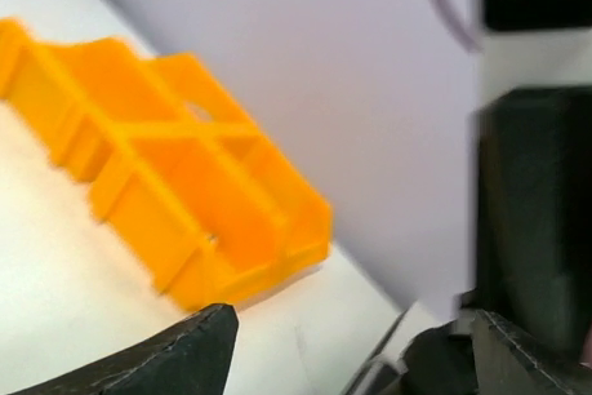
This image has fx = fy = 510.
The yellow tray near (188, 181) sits 45.0 cm from the gripper's fingertips.
